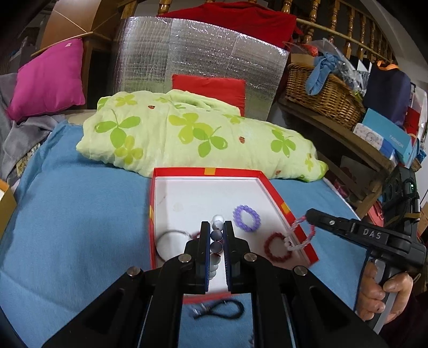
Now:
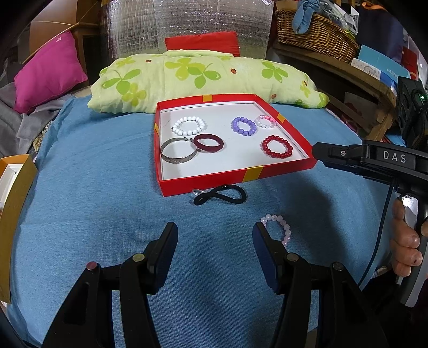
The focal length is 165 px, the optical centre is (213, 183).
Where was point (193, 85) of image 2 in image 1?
[196, 152]
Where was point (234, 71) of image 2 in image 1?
[243, 140]
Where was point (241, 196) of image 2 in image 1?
[239, 310]
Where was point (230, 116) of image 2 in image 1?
[232, 200]
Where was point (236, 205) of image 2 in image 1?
[234, 320]
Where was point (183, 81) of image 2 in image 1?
[186, 145]
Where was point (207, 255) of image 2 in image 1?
out of view
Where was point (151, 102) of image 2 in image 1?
[147, 164]
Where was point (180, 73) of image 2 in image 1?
[184, 134]
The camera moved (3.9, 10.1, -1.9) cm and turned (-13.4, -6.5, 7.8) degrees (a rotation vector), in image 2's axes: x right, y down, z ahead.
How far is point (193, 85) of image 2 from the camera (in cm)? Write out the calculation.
In image 1: (196, 152)
Lens distortion: too large to triangulate
Estimated depth ~ 37.2 cm
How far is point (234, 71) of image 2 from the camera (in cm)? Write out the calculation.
In image 1: (243, 140)
Lens distortion: too large to triangulate
Estimated depth ~ 38.6 cm
